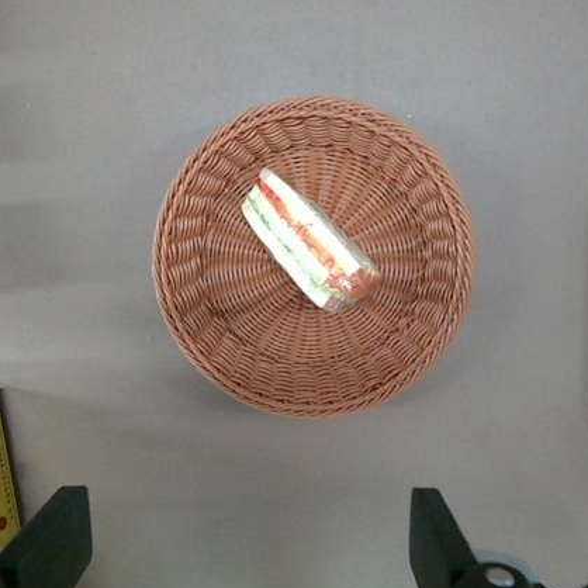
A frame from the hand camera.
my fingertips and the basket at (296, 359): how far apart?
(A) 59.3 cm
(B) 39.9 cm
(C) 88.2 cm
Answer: (B) 39.9 cm
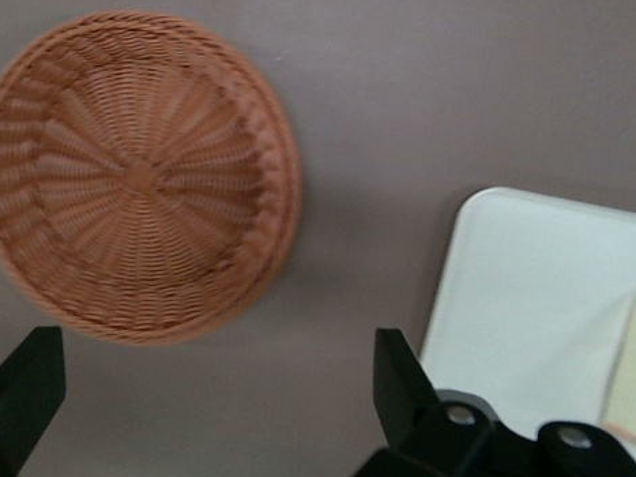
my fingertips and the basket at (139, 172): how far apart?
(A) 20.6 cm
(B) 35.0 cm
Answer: (B) 35.0 cm
